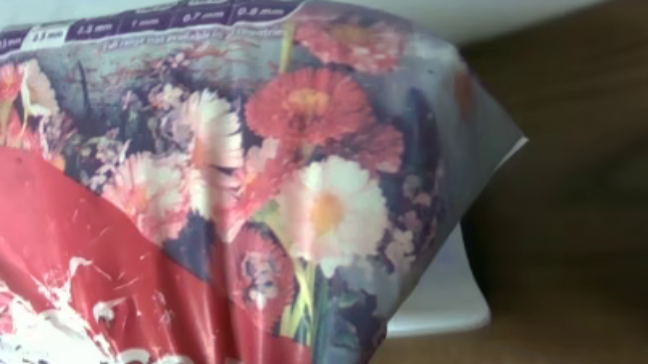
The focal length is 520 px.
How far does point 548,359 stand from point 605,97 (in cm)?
13.2

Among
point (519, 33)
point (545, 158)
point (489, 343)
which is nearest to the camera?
point (489, 343)

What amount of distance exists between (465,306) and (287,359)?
0.659 ft

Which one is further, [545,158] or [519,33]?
[519,33]

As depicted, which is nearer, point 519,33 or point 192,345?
point 192,345

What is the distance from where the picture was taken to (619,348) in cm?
22.5

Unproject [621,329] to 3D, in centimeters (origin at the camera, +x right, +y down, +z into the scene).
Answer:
(12.0, 6.1, 22.9)

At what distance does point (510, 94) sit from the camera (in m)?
0.306

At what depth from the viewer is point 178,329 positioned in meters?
0.072

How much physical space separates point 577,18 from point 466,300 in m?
0.168

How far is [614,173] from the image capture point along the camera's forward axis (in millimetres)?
260

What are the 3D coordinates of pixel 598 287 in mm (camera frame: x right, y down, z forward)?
(117, 46, 240)

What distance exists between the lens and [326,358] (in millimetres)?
71

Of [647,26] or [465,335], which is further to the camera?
[647,26]

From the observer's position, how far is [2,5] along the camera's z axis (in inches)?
11.00

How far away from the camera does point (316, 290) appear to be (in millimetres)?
75

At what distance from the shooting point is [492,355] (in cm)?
24.5

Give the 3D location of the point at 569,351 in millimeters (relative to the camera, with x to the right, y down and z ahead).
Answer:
(103, 72, 232)

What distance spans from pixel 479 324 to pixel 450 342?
0.016 meters

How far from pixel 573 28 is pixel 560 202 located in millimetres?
103

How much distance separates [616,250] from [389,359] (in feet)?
0.369

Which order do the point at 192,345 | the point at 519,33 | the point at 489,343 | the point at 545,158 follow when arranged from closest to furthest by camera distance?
the point at 192,345 < the point at 489,343 < the point at 545,158 < the point at 519,33

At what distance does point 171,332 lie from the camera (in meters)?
0.072
